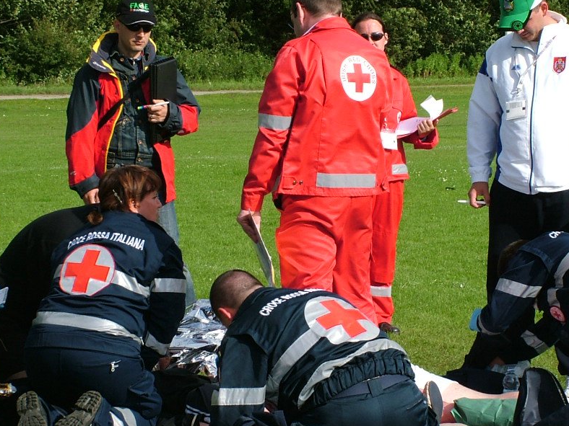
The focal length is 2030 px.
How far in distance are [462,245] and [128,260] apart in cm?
1139

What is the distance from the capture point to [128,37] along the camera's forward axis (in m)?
14.0

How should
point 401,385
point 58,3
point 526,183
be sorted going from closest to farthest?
point 401,385
point 526,183
point 58,3

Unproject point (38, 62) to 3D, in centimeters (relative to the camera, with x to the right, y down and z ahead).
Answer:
(-938, -576, 7795)

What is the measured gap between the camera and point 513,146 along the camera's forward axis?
12740 millimetres

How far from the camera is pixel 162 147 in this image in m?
14.3

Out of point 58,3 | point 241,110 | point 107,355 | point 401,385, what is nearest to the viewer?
point 401,385

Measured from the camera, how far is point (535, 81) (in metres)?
12.6

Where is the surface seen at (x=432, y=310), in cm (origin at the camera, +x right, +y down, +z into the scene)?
(118, 78, 1628)

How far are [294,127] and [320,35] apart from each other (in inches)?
23.0

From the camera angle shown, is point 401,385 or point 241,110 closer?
point 401,385

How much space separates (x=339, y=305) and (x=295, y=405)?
0.51 meters

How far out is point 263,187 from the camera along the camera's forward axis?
11509mm

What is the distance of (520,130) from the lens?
1267cm

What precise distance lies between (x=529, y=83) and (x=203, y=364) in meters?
2.67

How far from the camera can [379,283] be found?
15.0m

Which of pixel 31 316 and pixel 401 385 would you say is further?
pixel 31 316

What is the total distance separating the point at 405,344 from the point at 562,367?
202cm

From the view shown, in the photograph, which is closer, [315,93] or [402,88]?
[315,93]

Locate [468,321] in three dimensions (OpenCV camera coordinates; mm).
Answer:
(1433, 841, 15759)

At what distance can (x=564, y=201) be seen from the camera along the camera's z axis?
41.2 feet

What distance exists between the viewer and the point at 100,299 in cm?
1059

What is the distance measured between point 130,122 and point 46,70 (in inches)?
2564
